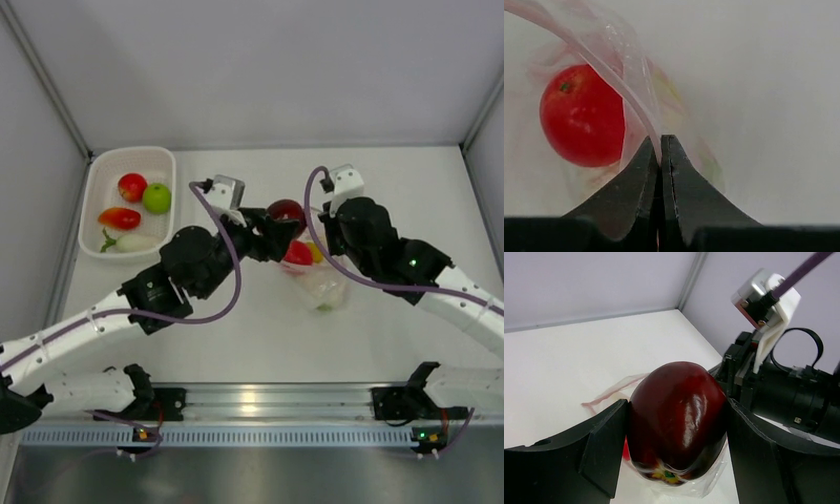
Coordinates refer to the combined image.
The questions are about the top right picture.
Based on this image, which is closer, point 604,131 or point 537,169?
point 604,131

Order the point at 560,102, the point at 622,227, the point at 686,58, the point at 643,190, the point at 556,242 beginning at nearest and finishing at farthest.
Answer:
the point at 556,242 < the point at 622,227 < the point at 643,190 < the point at 560,102 < the point at 686,58

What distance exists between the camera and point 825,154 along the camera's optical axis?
1.367 ft

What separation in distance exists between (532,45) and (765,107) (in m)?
0.253

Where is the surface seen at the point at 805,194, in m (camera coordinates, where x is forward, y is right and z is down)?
(0.408, 0.135, 0.069)

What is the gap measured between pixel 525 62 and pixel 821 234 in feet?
1.358

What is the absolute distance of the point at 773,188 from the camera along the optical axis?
0.406m

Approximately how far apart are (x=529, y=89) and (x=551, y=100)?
132 millimetres

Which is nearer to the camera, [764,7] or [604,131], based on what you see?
[604,131]

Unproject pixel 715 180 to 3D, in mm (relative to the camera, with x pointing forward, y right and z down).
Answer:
(403, 43, 54)

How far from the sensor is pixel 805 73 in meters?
0.428

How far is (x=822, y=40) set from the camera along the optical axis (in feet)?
1.432

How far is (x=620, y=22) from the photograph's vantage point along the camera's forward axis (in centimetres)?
41.9

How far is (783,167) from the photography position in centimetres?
41.1

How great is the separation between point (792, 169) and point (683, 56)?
0.535 feet

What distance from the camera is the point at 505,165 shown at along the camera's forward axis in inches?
15.30

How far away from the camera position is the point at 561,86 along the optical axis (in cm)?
28.8

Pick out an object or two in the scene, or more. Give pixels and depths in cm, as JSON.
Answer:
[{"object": "red tomato", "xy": [582, 114], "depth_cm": 28.2}]
